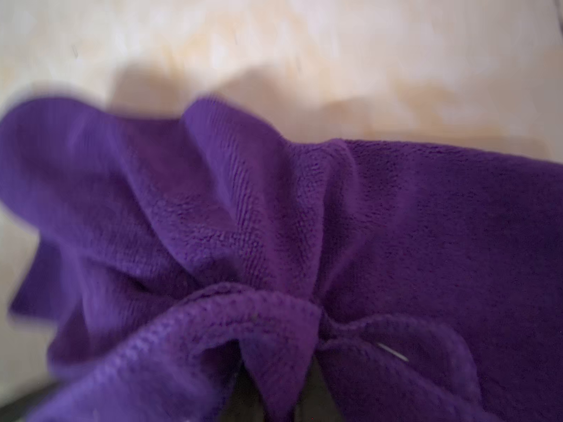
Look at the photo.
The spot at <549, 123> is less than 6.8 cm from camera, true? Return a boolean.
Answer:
False
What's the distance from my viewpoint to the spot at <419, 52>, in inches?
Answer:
4.2 in
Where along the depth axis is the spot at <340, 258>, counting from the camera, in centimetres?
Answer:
9.5 cm
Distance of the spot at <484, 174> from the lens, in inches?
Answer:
3.6 in
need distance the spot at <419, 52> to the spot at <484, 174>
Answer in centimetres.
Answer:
5.7 cm
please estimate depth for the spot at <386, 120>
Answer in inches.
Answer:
4.3 in
